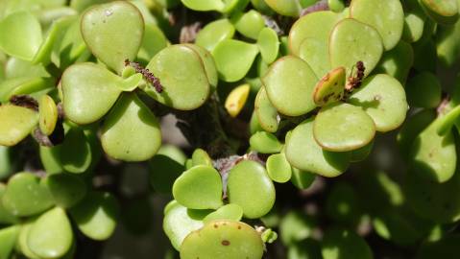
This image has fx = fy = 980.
Find the depth of the green leaf at 131,130. Answer in mm. 232
Hey, how wide's the green leaf at 131,130? Answer in mm. 13
